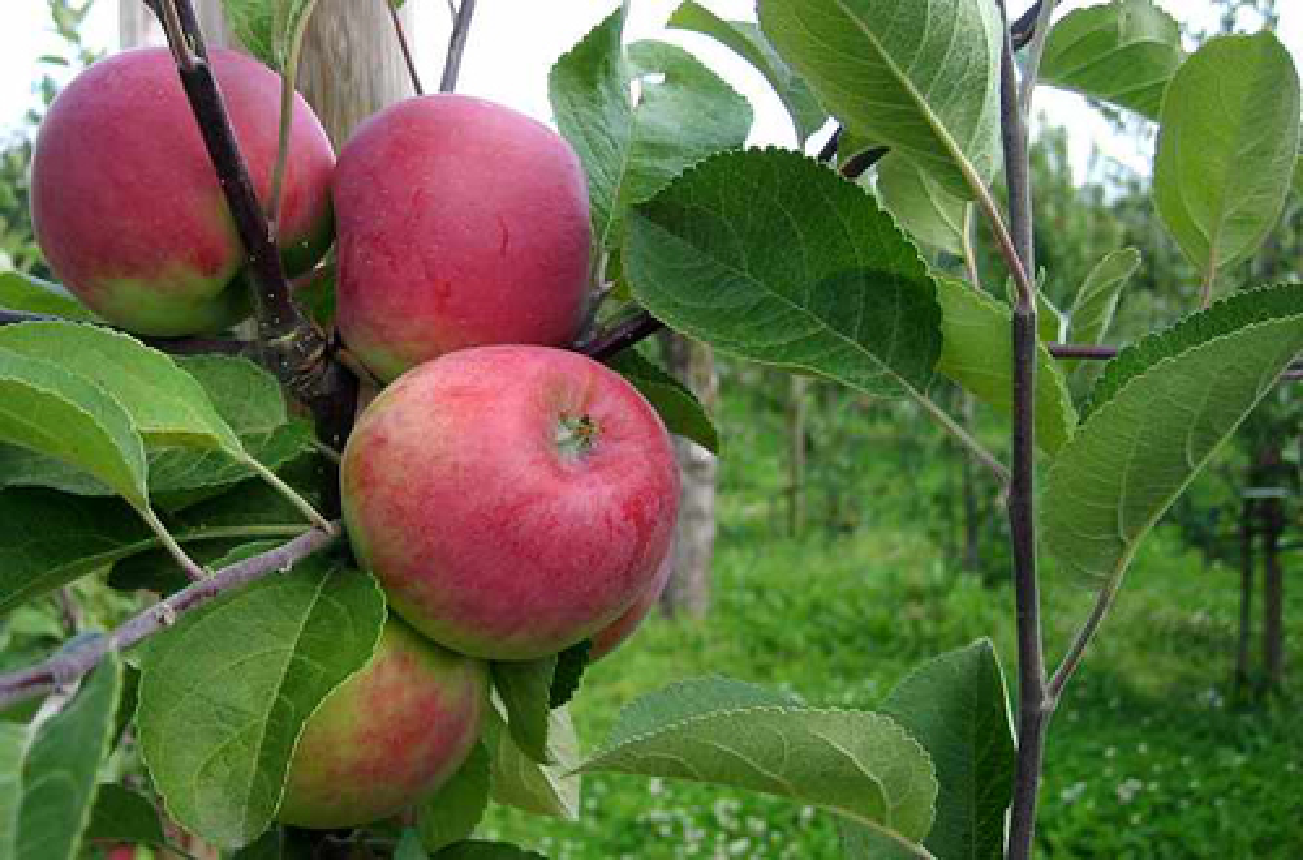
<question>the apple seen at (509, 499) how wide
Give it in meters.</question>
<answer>approximately 0.076 meters</answer>
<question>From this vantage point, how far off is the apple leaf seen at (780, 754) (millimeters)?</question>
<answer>approximately 471 millimeters</answer>
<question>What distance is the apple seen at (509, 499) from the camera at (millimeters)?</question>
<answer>approximately 485 millimeters</answer>
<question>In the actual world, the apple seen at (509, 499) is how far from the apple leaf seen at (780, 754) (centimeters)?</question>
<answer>approximately 8.3 centimeters</answer>
